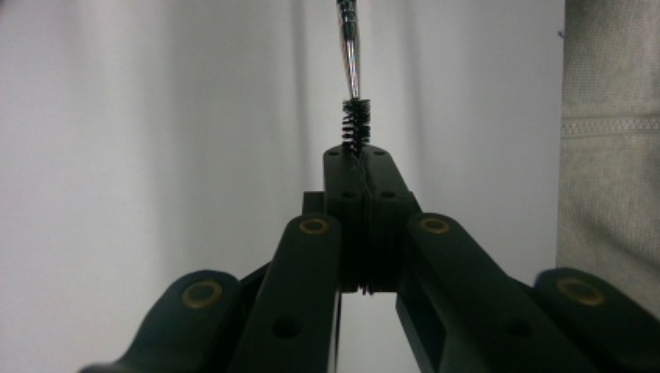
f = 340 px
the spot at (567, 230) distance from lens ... 23.0 centimetres.
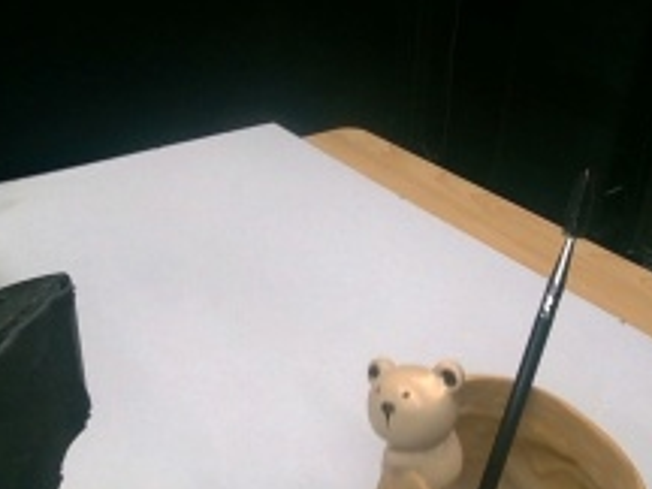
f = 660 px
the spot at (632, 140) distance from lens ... 153.1 centimetres.
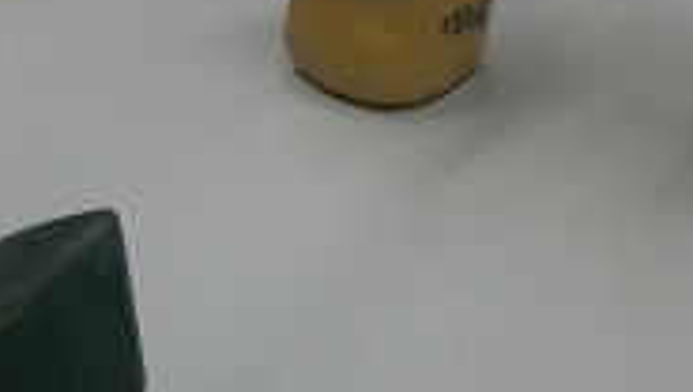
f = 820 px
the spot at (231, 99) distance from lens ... 32.1 centimetres.
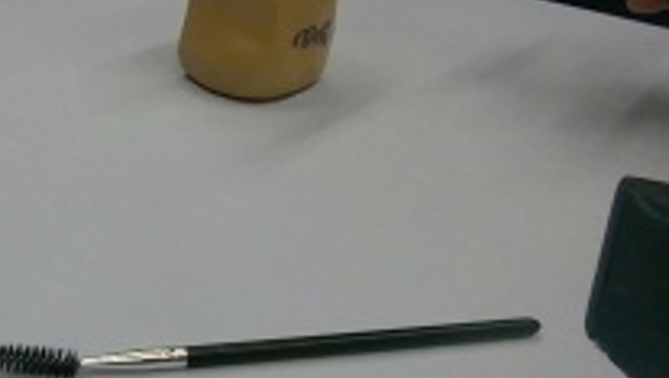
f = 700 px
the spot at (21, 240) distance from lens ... 22.9 centimetres.
